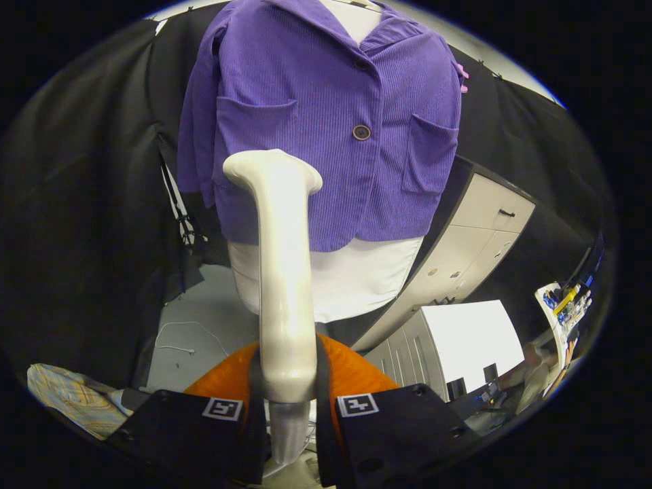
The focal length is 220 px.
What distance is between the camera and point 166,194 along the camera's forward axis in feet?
3.066

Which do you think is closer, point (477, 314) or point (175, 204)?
point (477, 314)

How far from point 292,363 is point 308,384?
1.6cm

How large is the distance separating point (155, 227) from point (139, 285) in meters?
0.373

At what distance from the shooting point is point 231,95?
7.75 inches

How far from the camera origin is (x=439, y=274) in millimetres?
640

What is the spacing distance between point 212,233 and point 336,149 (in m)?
1.215

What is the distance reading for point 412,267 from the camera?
586 millimetres

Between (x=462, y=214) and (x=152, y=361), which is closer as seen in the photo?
(x=462, y=214)

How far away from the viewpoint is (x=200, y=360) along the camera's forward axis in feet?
3.080

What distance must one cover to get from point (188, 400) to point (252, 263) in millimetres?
315

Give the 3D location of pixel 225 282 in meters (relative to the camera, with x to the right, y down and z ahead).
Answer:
(-0.721, 0.314, 1.477)

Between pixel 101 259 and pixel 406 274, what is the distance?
3.610ft

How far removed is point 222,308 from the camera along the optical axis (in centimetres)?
129.2

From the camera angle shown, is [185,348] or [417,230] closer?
[417,230]

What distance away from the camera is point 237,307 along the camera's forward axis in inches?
52.74

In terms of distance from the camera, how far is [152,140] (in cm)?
69.3

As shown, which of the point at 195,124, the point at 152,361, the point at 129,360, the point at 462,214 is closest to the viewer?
the point at 195,124

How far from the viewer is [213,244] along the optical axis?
4.392 feet

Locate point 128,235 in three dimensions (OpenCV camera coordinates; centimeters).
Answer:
(-90.7, -6.3, 73.5)

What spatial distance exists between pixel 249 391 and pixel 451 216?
531 mm

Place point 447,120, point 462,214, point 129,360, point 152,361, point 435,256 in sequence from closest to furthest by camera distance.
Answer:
1. point 447,120
2. point 462,214
3. point 435,256
4. point 129,360
5. point 152,361

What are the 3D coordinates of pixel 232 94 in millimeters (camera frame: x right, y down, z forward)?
(-104, -217, 197)
